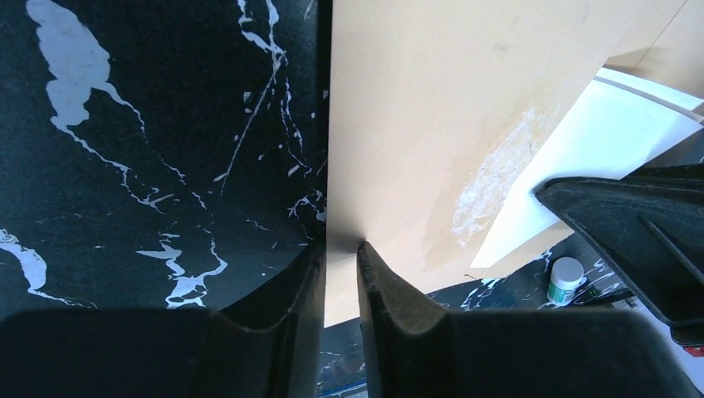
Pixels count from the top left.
> Work out how far the letter at pixel (598, 152) is from the camera's viewpoint. Reply in plain English.
In this image, the depth of the letter at pixel (598, 152) is roughly 5.8 inches.
> The spot at (207, 21) and the envelope at pixel (414, 124): which of them is farther from the lens? Reply in plain English.
Seen from the camera, of the spot at (207, 21) and the envelope at pixel (414, 124) the further one is the envelope at pixel (414, 124).
> Distance of the spot at (524, 147) from the lens? Reply in plain English.
The camera's distance to the spot at (524, 147) comes out to 5.2 inches.
> How far does the spot at (650, 73) lie from the point of view of this shot? Reply in plain English.
The depth of the spot at (650, 73) is 4.8 inches.
> Could you check which is nearer to the camera, the spot at (389, 138) or the spot at (95, 29)? Reply in plain English.
Of the spot at (389, 138) and the spot at (95, 29), the camera is closer to the spot at (95, 29).
> Range to the spot at (156, 157)? Reply in plain English.
As far as I can tell, the spot at (156, 157) is 3.6 inches from the camera.
> i need the depth for the spot at (608, 41)
Reply in plain English.
Looking through the camera, the spot at (608, 41) is about 4.1 inches away.
